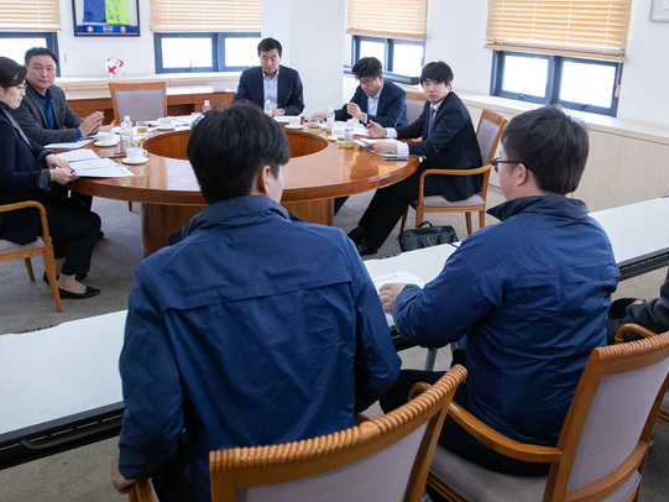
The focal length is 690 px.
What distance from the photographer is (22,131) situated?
390 centimetres

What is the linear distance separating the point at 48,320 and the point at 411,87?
4.97m

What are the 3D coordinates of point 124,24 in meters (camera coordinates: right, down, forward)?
(-2.19, -2.40, 7.83)

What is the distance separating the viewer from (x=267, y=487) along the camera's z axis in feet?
3.34

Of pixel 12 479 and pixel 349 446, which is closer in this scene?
pixel 349 446

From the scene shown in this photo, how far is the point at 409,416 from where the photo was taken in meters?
1.08

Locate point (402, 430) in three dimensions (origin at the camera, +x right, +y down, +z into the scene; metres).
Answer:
(0.11, 0.29, 1.09)

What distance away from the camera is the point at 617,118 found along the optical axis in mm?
5478

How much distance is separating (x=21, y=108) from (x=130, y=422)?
132 inches

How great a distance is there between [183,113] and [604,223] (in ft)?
17.9

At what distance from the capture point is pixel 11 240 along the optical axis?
358 centimetres

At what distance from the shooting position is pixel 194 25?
8.25 metres

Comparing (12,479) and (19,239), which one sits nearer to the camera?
(12,479)

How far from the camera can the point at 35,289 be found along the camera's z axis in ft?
13.5

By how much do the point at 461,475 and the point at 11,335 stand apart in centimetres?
120

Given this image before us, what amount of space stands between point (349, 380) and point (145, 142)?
3.36m

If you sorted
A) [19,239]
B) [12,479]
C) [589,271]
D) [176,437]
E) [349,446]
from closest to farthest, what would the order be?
[349,446] → [176,437] → [589,271] → [12,479] → [19,239]

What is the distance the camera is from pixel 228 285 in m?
1.25

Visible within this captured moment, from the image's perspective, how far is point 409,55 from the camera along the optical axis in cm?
788

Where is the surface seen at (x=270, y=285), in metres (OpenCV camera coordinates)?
(-0.11, 0.06, 1.28)

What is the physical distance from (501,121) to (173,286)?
353 centimetres

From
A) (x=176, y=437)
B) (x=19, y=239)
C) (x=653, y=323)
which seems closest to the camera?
(x=176, y=437)

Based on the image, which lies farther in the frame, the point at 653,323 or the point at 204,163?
the point at 653,323
